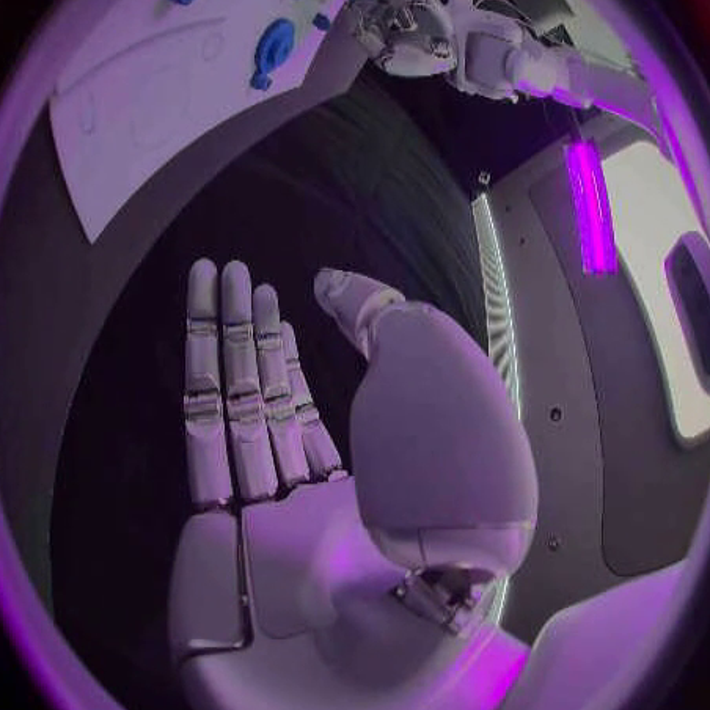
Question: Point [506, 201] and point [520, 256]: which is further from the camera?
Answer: point [506, 201]

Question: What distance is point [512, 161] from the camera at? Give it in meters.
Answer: 1.67

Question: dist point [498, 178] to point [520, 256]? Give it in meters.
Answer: 1.21

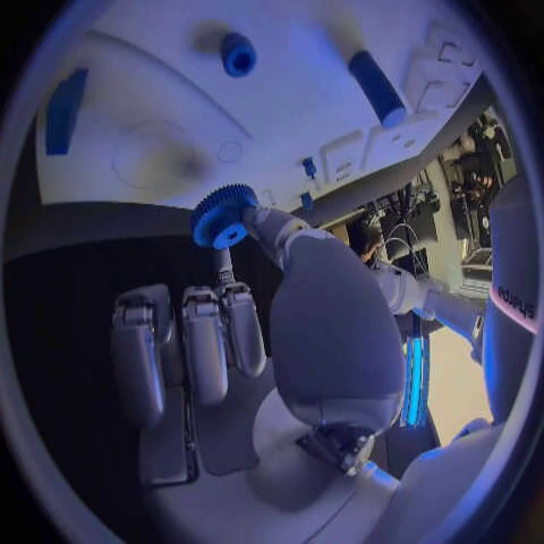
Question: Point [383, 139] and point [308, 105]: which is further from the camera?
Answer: point [383, 139]

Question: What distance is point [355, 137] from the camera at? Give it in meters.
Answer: 0.13

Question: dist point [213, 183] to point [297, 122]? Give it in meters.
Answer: 0.10

